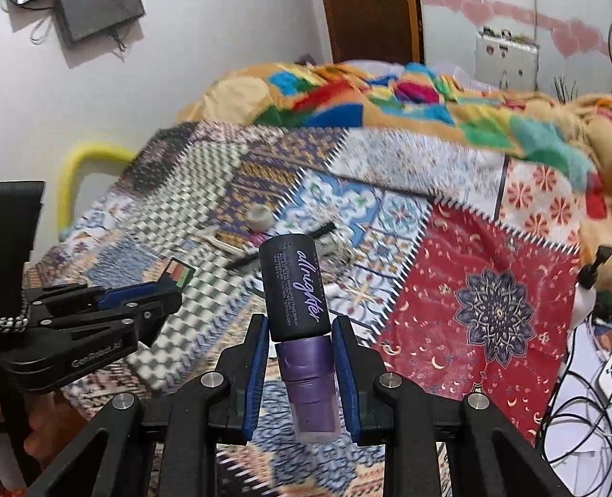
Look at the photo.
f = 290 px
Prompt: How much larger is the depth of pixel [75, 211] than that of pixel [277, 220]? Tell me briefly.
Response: Pixel [75, 211] is farther by 55.0 centimeters.

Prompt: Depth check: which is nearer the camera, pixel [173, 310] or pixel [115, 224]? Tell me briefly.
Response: It looks like pixel [173, 310] is nearer.

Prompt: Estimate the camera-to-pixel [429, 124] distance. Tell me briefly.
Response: It's 40.6 centimeters away.

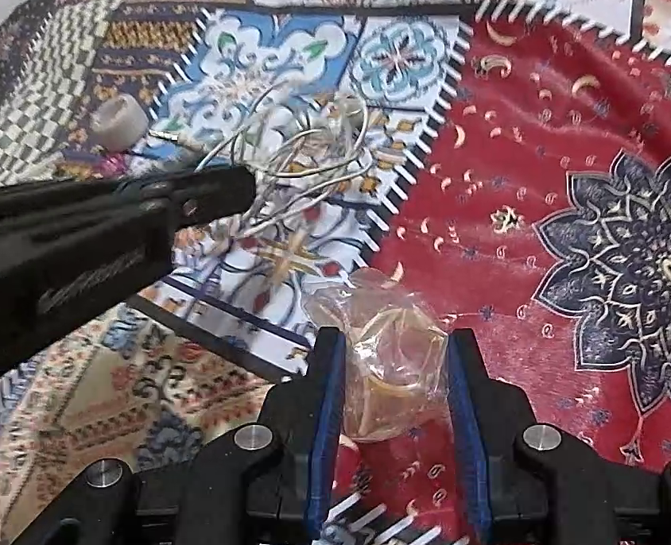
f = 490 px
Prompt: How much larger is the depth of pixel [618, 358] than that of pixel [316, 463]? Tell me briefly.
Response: Pixel [618, 358] is farther by 7.7 centimeters.

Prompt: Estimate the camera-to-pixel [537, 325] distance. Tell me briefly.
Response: It's 17.0 centimeters away.

